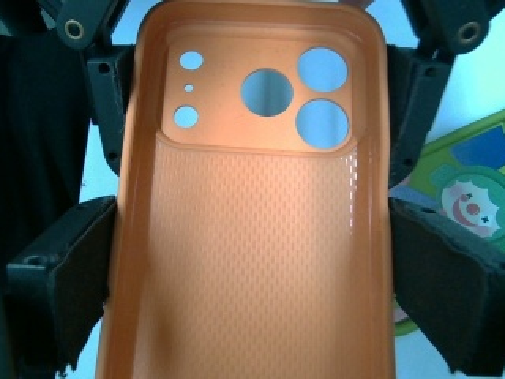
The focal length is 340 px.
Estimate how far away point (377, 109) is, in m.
0.095
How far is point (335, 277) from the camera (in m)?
0.086
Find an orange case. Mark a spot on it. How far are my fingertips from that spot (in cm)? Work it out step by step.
Where the fingertips would meet: pixel (241, 209), depth ≈ 11.2 cm
Orange case: pixel (250, 273), depth ≈ 8.7 cm
Forward = object depth − fingertip depth = 8.7 − 11.2 = -2.5 cm
Right of the fingertips ≈ 0.0 cm
Down from the fingertips ≈ 1.5 cm
Straight-line distance = √(forward² + right² + down²) = √((-2.5)² + 0.0² + 1.5²) = 2.9 cm
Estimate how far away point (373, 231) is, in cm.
8.6
